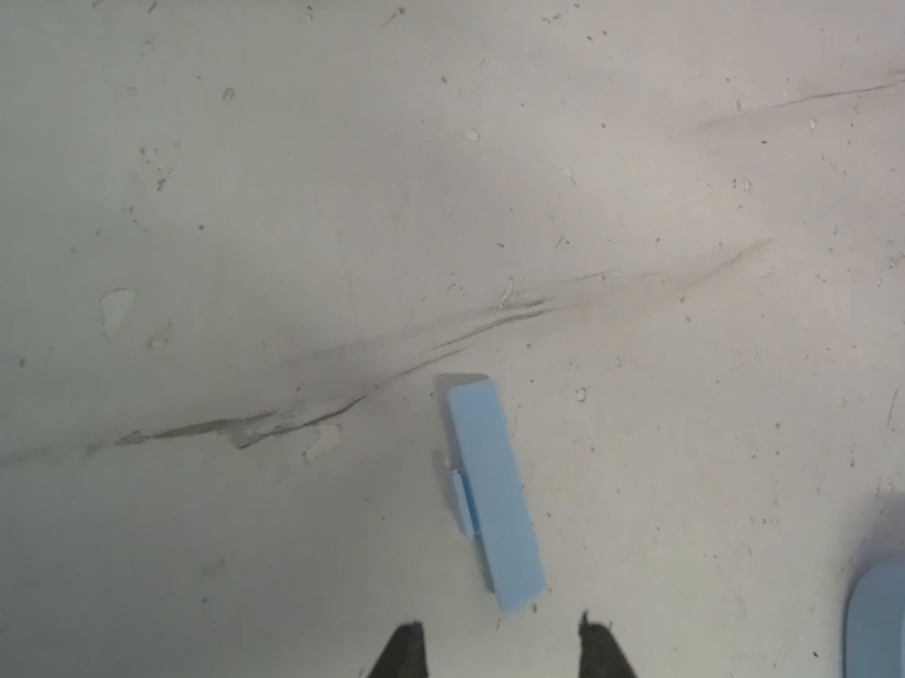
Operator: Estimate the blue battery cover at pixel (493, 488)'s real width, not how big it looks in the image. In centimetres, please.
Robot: 1.8 centimetres.
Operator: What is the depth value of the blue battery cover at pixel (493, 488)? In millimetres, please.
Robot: 149 millimetres.
